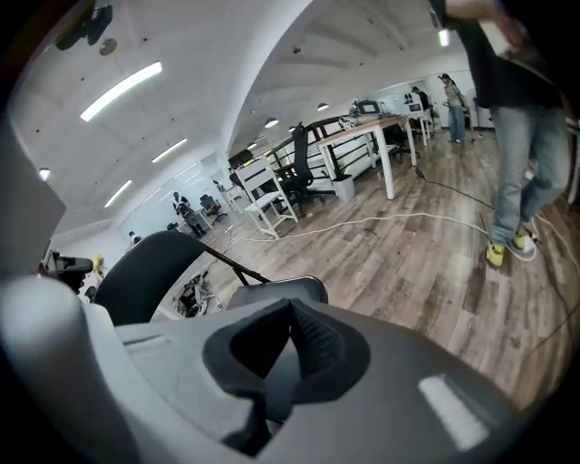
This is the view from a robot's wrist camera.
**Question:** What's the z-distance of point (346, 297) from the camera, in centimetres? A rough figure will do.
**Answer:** 70 centimetres

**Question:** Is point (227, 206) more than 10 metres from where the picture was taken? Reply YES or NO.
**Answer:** NO

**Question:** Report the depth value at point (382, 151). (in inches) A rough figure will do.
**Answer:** 38 inches

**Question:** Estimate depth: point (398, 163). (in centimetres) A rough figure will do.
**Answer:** 181 centimetres

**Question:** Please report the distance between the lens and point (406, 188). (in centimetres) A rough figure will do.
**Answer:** 121 centimetres

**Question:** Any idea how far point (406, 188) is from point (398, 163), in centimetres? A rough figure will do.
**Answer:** 105 centimetres

